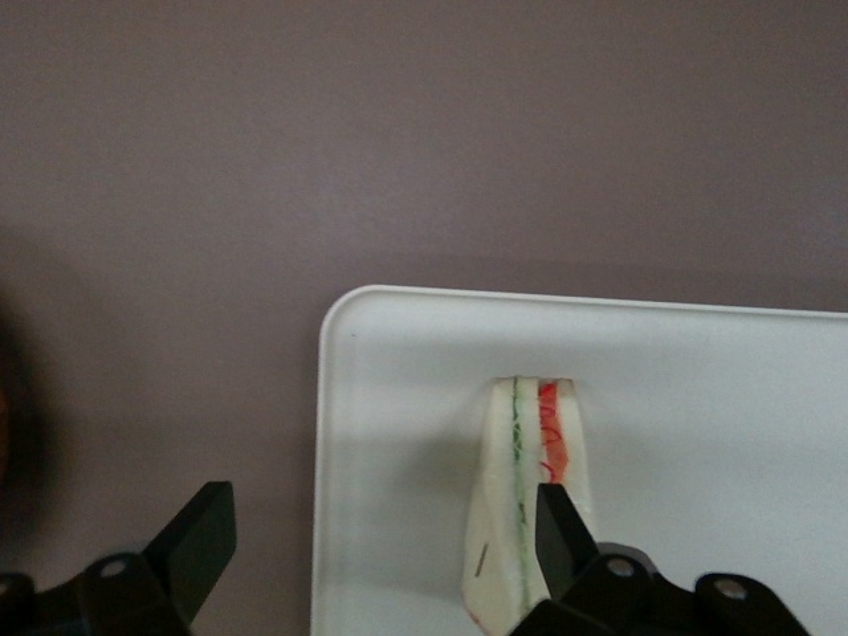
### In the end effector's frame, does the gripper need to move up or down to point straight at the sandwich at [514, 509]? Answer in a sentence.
For pointing at the sandwich at [514, 509], the required vertical shift in gripper coordinates is down.

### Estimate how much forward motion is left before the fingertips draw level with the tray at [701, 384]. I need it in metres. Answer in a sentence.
Along the tool axis, the tray at [701, 384] sits beyond the tool tip by 0.15 m.

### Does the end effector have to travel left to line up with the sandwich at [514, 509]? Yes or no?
No

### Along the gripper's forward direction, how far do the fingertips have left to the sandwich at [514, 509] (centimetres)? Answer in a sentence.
The sandwich at [514, 509] lies ahead of the gripper tips, along the gripper axis, by 10 cm.

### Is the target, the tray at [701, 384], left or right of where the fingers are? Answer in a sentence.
Measured against the claw, the tray at [701, 384] lies right.

